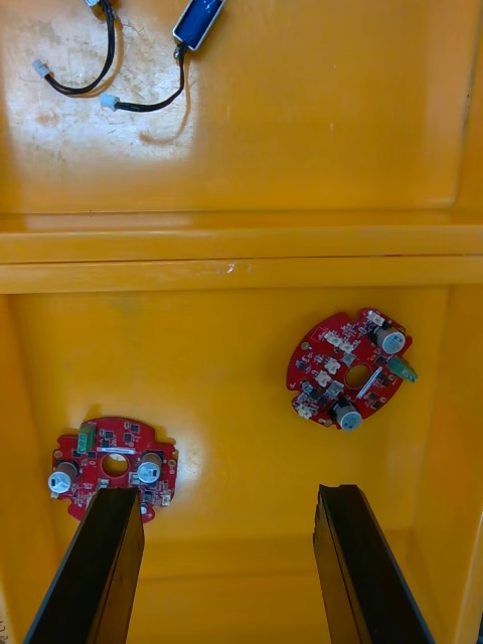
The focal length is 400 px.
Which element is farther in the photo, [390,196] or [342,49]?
[390,196]

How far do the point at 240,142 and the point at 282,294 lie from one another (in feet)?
0.324

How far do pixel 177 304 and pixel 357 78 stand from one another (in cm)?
17.6

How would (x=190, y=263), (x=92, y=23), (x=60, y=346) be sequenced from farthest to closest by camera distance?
(x=60, y=346)
(x=92, y=23)
(x=190, y=263)

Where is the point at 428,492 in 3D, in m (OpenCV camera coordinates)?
(0.156, 0.143, 0.311)

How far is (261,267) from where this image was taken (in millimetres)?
198

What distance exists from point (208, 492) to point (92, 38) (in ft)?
1.041

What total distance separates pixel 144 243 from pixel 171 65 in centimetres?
11.4

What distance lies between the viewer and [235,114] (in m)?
0.235

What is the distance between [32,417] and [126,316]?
0.351ft

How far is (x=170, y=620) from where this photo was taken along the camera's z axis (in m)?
0.319

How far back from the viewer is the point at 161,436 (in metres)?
0.295

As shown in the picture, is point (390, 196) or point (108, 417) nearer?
point (390, 196)

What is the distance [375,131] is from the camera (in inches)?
9.48

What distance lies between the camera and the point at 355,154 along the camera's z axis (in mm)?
244

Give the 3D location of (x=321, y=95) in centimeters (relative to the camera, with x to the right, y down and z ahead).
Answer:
(5.3, -12.9, 23.4)

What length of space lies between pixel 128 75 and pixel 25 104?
6.3cm

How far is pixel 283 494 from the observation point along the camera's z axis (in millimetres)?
317

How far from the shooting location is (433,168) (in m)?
0.248

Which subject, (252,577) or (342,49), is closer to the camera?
(342,49)

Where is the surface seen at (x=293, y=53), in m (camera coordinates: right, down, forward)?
(0.035, -0.150, 0.227)

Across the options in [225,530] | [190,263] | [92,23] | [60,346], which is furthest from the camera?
[225,530]

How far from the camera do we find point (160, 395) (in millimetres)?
285
